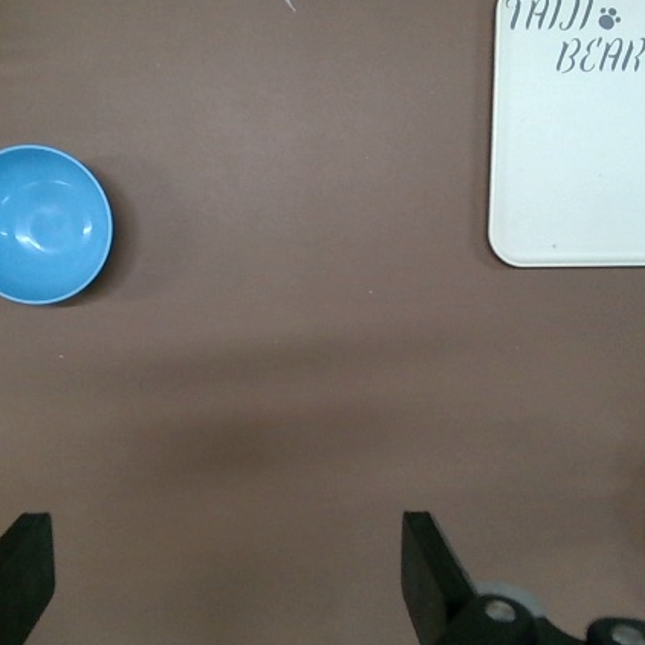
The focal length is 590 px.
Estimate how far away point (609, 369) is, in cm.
57.2
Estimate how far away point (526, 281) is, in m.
0.560
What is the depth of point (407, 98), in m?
0.537
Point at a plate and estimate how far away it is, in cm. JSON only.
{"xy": [619, 160], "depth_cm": 54.6}
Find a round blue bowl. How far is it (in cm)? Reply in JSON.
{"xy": [34, 218], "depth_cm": 53.4}
